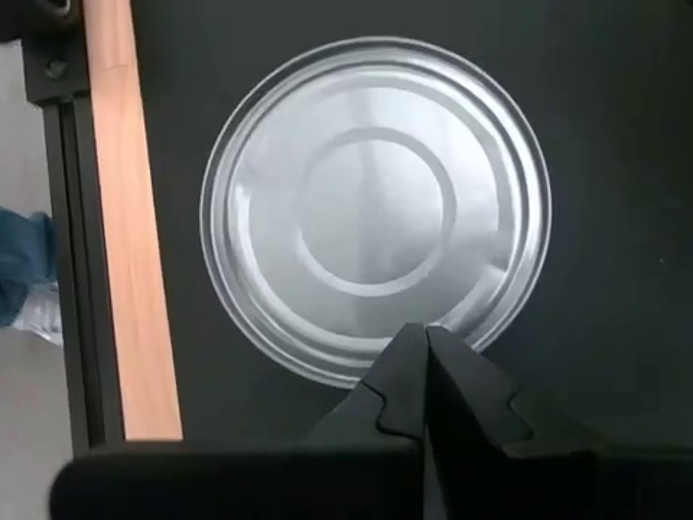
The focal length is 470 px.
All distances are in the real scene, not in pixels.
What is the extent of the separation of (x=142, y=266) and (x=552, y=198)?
0.431 ft

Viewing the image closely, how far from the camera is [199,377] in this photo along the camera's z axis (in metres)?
0.151

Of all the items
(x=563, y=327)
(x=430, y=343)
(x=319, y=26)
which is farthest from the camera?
(x=319, y=26)

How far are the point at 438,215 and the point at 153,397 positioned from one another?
0.107 meters

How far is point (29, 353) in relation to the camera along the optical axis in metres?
1.112

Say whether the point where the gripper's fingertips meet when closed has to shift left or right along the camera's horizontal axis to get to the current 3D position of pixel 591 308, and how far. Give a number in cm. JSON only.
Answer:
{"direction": "right", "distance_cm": 5.1}

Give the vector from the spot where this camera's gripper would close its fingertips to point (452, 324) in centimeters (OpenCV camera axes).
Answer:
(1.1, -0.1, 2.2)

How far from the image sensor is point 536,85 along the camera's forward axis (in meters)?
0.136

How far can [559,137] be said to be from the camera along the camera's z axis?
0.134 meters

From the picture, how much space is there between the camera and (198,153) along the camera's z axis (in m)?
0.157

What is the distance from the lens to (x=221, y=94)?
0.515ft

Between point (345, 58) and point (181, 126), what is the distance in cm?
6.0

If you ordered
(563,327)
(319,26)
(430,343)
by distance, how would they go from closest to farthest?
(430,343) → (563,327) → (319,26)

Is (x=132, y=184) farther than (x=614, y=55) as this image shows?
Yes

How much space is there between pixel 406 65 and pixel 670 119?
0.079 meters

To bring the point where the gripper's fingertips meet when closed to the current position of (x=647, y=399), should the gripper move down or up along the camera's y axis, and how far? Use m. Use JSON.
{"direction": "down", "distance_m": 0.020}

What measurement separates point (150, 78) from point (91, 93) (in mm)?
23

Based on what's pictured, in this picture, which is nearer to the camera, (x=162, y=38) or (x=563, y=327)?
(x=563, y=327)

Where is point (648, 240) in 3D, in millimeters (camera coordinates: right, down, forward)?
(87, -6, 127)

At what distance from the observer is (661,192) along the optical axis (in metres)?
0.127

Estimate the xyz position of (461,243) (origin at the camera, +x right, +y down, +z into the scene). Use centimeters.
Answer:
(3.3, -0.5, 13.1)

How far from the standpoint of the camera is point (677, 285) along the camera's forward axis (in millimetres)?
125

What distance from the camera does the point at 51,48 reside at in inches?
6.74

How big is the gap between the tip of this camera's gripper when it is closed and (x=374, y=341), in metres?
0.028

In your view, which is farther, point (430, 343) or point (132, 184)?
point (132, 184)

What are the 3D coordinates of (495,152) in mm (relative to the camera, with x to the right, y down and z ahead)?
(43, -31, 129)

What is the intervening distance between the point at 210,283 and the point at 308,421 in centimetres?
5.3
